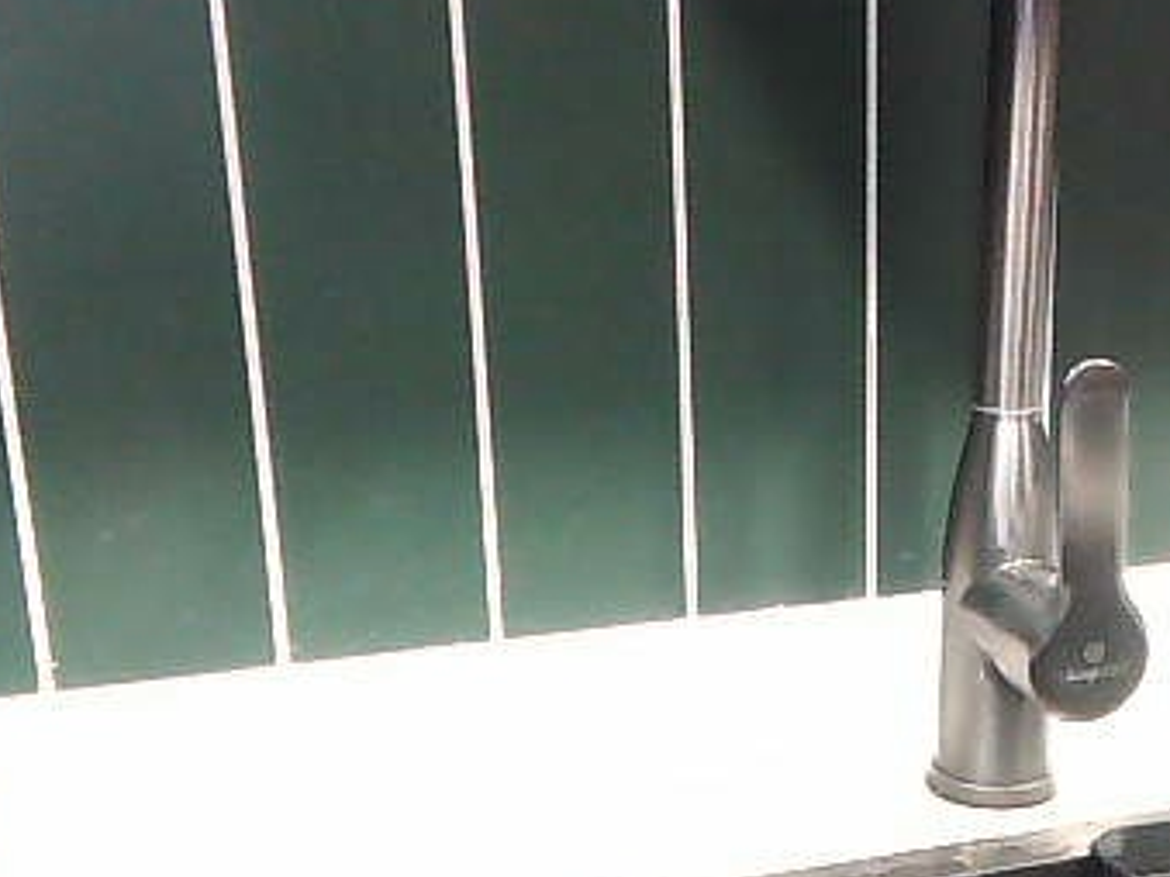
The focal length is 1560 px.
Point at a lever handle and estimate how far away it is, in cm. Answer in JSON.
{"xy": [1092, 668], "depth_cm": 49.3}
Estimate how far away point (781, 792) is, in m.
0.573
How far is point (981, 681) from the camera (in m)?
0.547
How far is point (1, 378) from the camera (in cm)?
50.2
